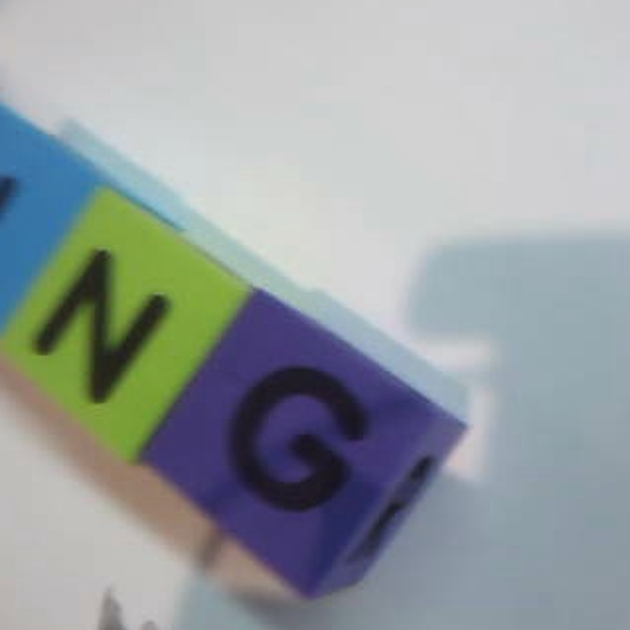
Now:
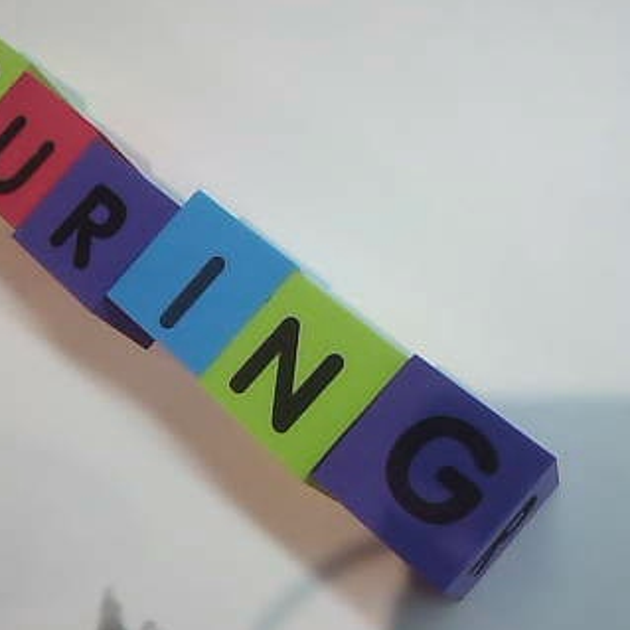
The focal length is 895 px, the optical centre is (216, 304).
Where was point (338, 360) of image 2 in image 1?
[162, 302]
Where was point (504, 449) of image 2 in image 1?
[375, 404]
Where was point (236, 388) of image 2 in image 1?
[41, 348]
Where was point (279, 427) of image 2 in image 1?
[96, 396]
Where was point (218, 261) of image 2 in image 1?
[7, 183]
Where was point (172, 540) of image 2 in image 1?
[16, 527]
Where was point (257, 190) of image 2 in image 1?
[85, 79]
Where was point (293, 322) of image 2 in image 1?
[104, 257]
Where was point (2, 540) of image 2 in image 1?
out of view
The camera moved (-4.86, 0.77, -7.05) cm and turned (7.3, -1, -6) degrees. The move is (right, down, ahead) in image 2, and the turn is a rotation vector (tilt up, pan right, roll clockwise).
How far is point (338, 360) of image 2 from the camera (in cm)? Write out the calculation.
In image 1: (162, 302)
Lens distortion: small
Corrected for the turn = (162, 302) rotated by (-7.3, 1, 6) degrees = (172, 411)
Shift in x = 172 - 338 = -166 px
Pixels from centre = 172 - 216 = -44 px
Depth = (focal length * move right - pixels from centre * move ahead) / shift = (895 * (-4.86) - (-44) * (-7.05)) / (-166) = (-4349.7 - 310.2) / (-166) = -4659.9 / (-166) = 28.1 cm
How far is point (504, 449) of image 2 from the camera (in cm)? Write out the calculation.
In image 1: (375, 404)
Lens distortion: small
Corrected for the turn = (375, 404) rotated by (-7.3, 1, 6) degrees = (377, 540)
Shift in x = 377 - 504 = -127 px
Pixels from centre = 377 - 216 = 161 px
Depth = (focal length * move right - pixels from centre * move ahead) / shift = (895 * (-4.86) - 161 * (-7.05)) / (-127) = (-4349.7 - (-1135.05)) / (-127) = -3214.65 / (-127) = 25.3 cm
